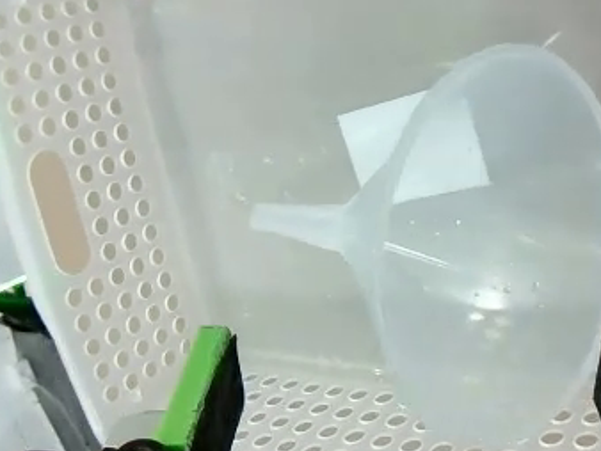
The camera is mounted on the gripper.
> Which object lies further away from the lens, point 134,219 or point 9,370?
point 9,370
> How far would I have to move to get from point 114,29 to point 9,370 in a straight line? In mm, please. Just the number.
2571
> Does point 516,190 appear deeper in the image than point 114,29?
no
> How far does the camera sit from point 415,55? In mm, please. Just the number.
209
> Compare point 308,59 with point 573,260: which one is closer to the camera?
point 573,260
